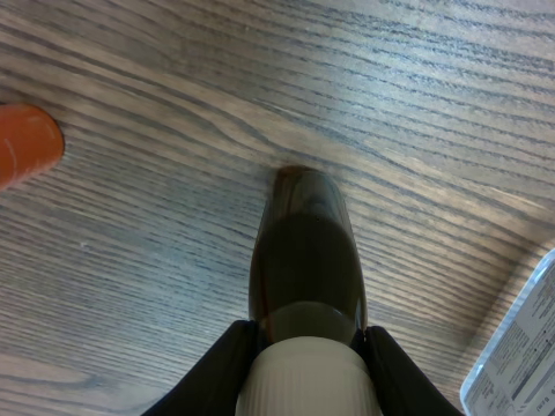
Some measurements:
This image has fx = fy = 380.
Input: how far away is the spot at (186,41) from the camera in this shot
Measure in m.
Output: 0.142 meters
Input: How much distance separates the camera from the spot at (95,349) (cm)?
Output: 19.6 centimeters
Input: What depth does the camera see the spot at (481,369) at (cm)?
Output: 18.3 centimeters
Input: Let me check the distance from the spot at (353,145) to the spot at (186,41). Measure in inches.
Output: 2.9 inches
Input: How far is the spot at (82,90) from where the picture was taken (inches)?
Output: 5.9 inches
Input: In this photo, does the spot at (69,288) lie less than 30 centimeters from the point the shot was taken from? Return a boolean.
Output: true
